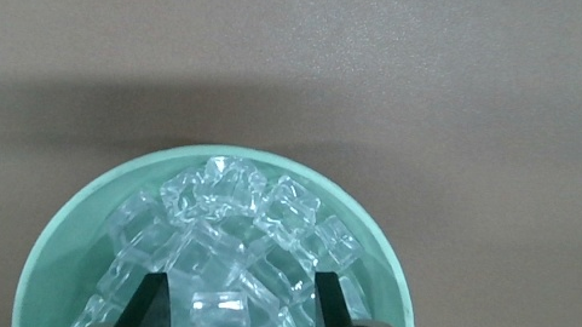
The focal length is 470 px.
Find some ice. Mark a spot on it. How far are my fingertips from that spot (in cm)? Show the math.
Where the fingertips would meet: at (240, 296), depth: about 16.4 cm
Ice: at (288, 208), depth: about 18.2 cm
Ahead = object depth - fingertip depth = 18.2 - 16.4 = 1.8 cm
Right of the fingertips: about 1.7 cm
Down from the fingertips: about -2.7 cm
Straight-line distance = sqrt(ahead^2 + right^2 + down^2) = sqrt(1.8^2 + 1.7^2 + (-2.7)^2) = 3.7 cm
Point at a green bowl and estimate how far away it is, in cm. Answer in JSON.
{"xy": [70, 256], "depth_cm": 17.4}
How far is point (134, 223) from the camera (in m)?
0.183
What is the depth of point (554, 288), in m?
0.211
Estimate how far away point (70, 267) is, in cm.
17.6
